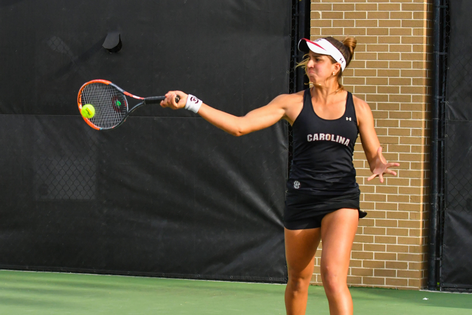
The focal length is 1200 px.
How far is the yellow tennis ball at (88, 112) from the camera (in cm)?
857.8
